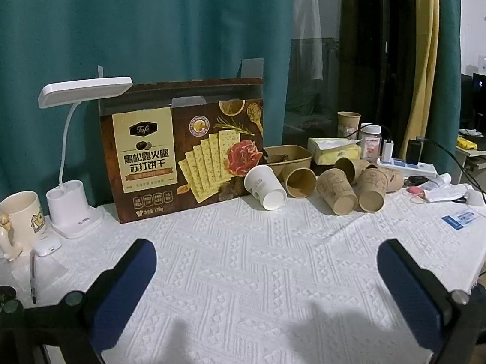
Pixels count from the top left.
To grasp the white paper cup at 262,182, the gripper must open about 6.1 centimeters.
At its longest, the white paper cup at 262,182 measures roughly 10.3 centimeters.
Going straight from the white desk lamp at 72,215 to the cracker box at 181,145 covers 27.5 centimeters.
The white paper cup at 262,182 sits 55.0 centimeters from the camera.
